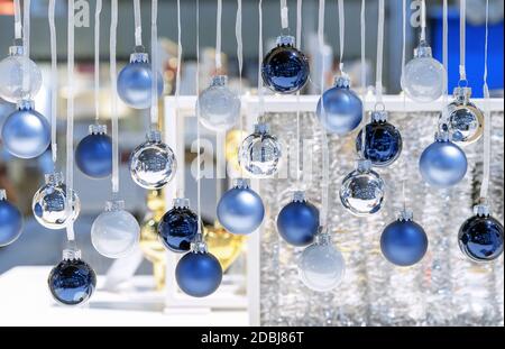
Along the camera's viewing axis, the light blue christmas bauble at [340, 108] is 152 centimetres out.
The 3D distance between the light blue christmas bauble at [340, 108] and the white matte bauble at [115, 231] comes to 33 centimetres.
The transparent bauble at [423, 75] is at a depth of 155 centimetres.
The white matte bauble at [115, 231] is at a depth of 155 centimetres.
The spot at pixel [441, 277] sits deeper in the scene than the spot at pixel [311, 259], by 48 centimetres.
